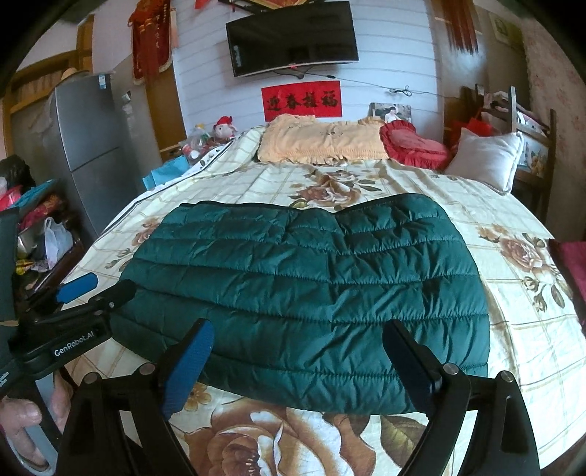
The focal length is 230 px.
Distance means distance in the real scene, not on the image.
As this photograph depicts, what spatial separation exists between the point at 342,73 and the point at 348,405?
144.9 cm

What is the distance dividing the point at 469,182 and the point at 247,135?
109.4 centimetres

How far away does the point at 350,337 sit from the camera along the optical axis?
0.543 ft

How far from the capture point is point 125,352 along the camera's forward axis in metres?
0.245

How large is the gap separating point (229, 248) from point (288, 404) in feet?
0.540

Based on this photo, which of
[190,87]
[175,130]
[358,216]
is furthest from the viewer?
[175,130]

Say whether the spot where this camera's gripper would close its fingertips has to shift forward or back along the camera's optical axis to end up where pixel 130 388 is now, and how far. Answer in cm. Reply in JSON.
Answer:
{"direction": "back", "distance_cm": 7.6}

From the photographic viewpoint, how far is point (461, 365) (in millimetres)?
134

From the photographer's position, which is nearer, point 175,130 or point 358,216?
point 358,216

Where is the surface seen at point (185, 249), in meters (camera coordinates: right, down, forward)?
(-0.133, -0.013, 0.251)

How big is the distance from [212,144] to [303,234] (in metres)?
1.198

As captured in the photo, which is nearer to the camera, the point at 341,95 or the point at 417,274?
the point at 417,274

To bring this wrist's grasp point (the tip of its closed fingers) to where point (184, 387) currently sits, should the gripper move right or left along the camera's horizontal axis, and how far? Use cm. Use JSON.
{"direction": "left", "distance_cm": 4.4}

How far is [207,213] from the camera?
31.0cm

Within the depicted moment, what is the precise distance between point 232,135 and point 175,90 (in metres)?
0.664

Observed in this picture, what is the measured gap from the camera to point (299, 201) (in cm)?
54.1

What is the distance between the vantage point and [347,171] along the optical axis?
2.328 ft

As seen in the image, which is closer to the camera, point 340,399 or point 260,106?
point 340,399

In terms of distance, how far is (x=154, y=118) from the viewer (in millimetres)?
1292

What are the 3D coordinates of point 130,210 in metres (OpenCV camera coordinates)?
(-0.619, -0.186, 0.673)

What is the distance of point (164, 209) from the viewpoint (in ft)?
2.153

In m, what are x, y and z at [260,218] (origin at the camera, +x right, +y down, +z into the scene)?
(-0.043, -0.052, 0.280)

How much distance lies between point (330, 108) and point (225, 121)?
0.670m

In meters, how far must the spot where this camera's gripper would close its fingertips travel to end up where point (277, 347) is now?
0.050

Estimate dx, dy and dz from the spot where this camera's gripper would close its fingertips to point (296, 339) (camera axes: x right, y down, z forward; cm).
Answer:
(0.0, 2.5, 3.9)

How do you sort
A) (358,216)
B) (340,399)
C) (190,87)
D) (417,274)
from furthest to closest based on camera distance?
(190,87)
(358,216)
(417,274)
(340,399)

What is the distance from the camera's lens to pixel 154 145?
1.447 meters
